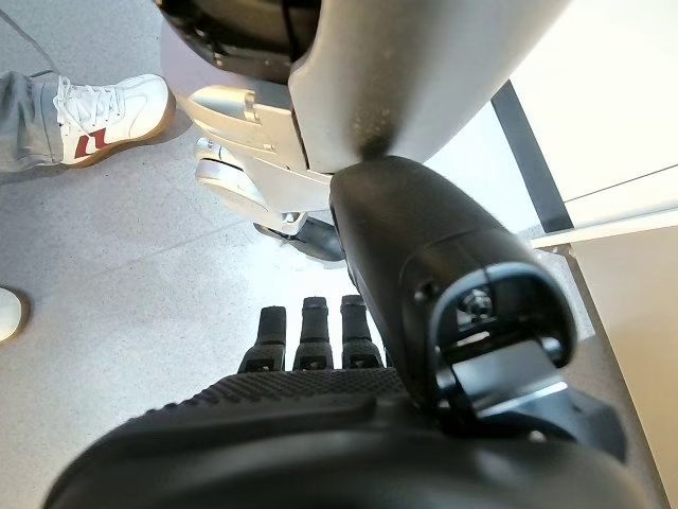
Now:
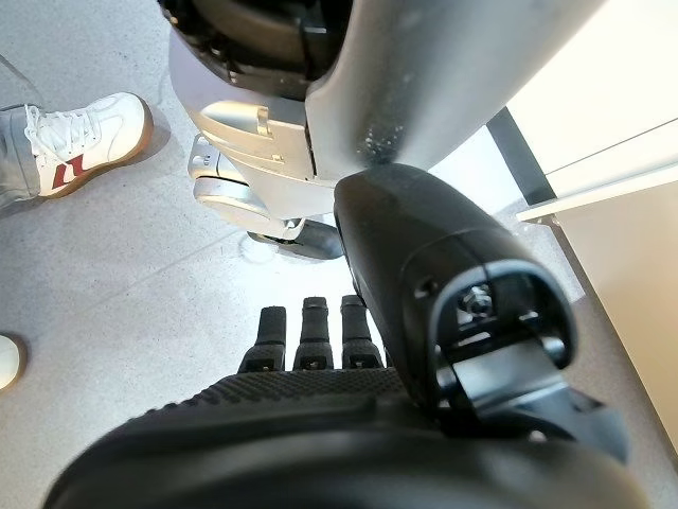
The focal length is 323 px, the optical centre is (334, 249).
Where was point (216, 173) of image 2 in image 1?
[218, 157]
